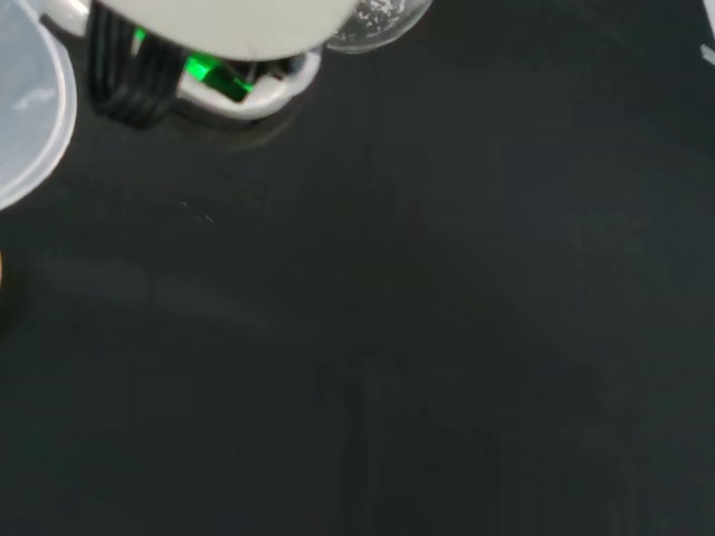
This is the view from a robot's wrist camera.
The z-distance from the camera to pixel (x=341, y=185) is 17.2 inches.
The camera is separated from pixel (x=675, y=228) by 24.7 inches.
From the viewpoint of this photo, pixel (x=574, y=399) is 18.5 inches away.
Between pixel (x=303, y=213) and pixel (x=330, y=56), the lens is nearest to pixel (x=303, y=213).
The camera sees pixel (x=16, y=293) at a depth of 12.2 inches.
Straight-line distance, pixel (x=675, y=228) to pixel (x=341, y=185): 14.0 inches.
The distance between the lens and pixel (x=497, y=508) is 15.6 inches.
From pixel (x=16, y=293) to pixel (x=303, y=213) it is 6.4 inches.
